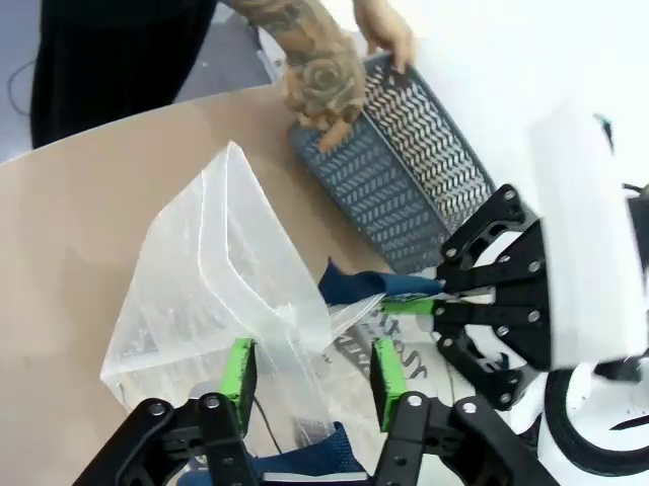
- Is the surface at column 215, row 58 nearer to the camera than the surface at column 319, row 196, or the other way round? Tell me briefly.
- The surface at column 319, row 196, by the look of it.
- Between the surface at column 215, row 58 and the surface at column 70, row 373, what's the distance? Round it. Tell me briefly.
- Looks like 188 centimeters.
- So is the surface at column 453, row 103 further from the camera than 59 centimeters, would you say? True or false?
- true
